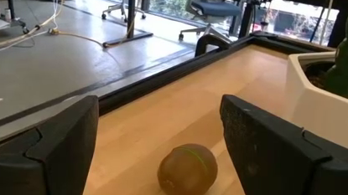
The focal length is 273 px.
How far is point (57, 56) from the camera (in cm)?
259.8
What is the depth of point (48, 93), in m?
1.983
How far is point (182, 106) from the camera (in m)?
0.438
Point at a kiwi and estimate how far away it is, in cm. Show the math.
Position in the image: (188, 170)
Edges: (166, 194), (210, 150)
Span in pixels = sqrt((210 - 166)**2 + (194 - 150)**2) = 62 px
True span ~ 6.3 cm
Distance from the camera = focal length * true span / span in pixels = 273 * 6.3 / 62 = 27.7 cm
